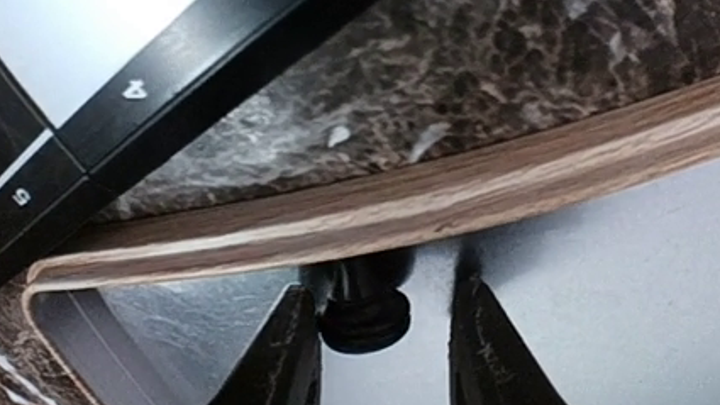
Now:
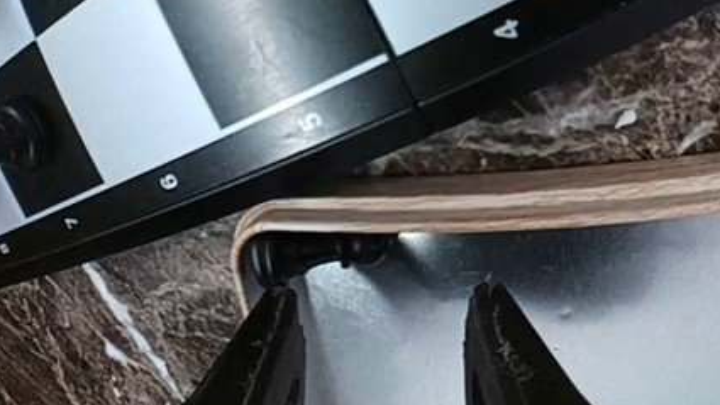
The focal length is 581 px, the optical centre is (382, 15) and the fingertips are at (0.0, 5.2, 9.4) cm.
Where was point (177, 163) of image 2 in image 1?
out of view
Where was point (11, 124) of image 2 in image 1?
out of view
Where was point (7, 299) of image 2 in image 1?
out of view
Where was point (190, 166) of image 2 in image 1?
out of view
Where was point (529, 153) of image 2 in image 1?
[250, 183]
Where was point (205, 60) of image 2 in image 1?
out of view
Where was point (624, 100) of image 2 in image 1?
[329, 117]
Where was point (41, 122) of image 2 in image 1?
out of view
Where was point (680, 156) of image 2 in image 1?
[413, 165]
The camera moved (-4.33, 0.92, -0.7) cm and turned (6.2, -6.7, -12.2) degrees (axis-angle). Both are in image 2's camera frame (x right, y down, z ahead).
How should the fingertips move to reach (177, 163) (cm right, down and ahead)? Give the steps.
Same point in image 1: out of view, so can't triangulate
Estimated depth ≈ 9.6 cm
Right of the camera ≈ -3.6 cm
Down from the camera ≈ 2.6 cm
From the fingertips = (right, down, depth) − fingertips = (-3.6, 2.6, 9.6) − (0.0, 5.2, 9.4) = (-3.6, -2.6, 0.2) cm
Between the fingers? no
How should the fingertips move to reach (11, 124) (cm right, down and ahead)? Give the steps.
Same point in image 1: out of view, so can't triangulate
Estimated depth ≈ 9.7 cm
Right of the camera ≈ -7.3 cm
Down from the camera ≈ 2.1 cm
From the fingertips = (right, down, depth) − fingertips = (-7.3, 2.1, 9.7) − (0.0, 5.2, 9.4) = (-7.3, -3.1, 0.3) cm
Between the fingers? no
